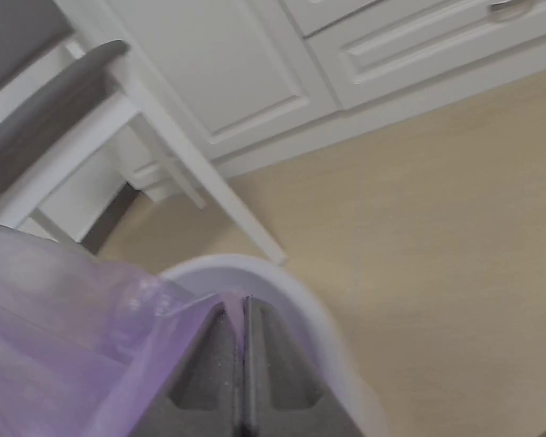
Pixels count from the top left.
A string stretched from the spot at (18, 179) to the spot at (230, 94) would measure 47 cm.
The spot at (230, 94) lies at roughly 58 cm from the camera.
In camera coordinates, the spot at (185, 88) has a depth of 59 cm.
